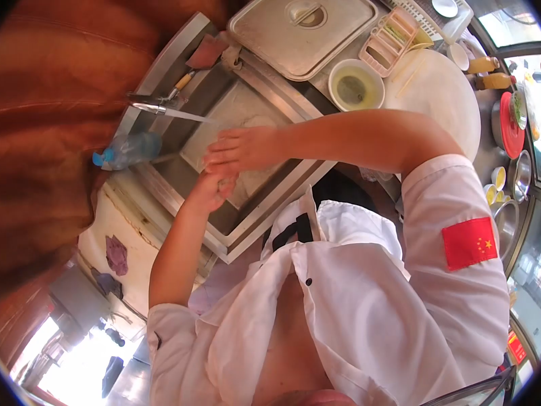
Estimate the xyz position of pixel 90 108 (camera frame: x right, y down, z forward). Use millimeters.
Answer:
(-567, -287, 413)

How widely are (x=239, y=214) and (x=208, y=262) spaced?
270mm

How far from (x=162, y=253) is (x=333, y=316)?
0.364 m

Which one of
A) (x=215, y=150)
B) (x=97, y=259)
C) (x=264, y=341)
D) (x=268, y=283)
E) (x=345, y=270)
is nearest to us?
(x=264, y=341)

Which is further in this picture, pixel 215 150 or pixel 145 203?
pixel 145 203

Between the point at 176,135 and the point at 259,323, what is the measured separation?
2.803ft

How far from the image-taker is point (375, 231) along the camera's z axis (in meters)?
0.449

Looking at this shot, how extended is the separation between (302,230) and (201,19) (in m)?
0.612

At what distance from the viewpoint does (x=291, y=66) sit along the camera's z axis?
17.36 inches

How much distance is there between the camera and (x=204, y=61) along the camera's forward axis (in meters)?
0.496

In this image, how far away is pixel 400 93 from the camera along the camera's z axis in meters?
0.450

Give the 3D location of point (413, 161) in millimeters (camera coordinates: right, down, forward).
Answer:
(157, -44, 185)

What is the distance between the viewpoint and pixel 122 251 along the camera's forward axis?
61.7cm

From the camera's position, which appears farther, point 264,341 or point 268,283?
point 268,283

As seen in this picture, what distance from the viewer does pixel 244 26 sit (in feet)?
1.319

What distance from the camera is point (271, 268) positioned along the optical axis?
0.282 m

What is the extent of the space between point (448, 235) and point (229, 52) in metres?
0.663

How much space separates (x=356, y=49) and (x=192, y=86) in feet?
1.786

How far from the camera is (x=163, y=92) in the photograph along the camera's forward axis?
52.7 centimetres

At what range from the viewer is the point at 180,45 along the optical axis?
0.402 meters

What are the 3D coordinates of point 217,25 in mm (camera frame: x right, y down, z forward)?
(-179, -597, 493)

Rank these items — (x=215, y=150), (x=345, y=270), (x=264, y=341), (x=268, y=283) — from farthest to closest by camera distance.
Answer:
(x=215, y=150)
(x=268, y=283)
(x=345, y=270)
(x=264, y=341)
